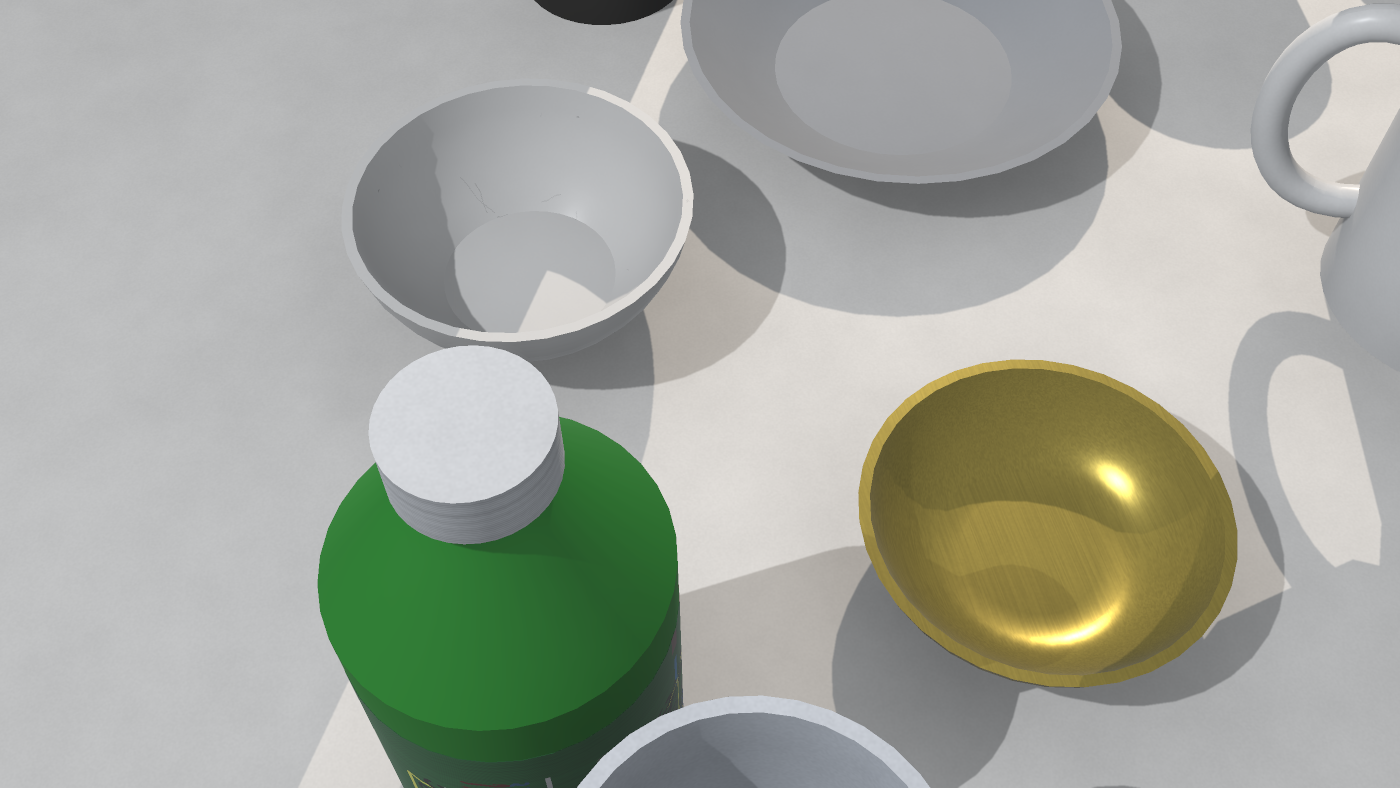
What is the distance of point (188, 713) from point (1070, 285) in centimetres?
27.7

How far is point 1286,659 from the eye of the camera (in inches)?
14.50

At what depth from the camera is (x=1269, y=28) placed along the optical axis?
0.503 m

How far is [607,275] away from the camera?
0.436 m

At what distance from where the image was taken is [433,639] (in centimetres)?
24.2

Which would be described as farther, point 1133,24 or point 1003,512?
point 1133,24

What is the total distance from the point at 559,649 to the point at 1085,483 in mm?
197

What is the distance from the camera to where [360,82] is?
1.605 feet

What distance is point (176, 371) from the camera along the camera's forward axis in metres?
0.421

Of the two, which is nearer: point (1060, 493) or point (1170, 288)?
point (1060, 493)

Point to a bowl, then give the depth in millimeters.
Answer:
(1047, 523), 386 millimeters

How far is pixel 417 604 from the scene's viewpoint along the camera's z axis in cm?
24.1

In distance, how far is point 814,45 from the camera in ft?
1.617

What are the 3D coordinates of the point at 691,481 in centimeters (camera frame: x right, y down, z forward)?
(-0.2, 2.4, 39.9)

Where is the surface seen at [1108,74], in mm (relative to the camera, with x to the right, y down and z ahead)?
(129, -101, 455)

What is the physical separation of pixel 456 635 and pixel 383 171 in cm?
21.8

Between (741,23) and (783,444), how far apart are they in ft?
0.532

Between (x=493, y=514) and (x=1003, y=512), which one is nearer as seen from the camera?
(x=493, y=514)
